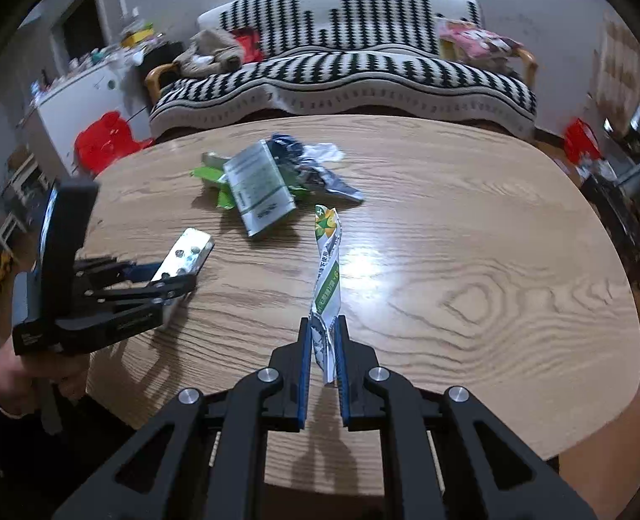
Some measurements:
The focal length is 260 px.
Query: Which would the camera see as farther away: the striped sofa at [343, 85] or point [240, 228]?
Result: The striped sofa at [343, 85].
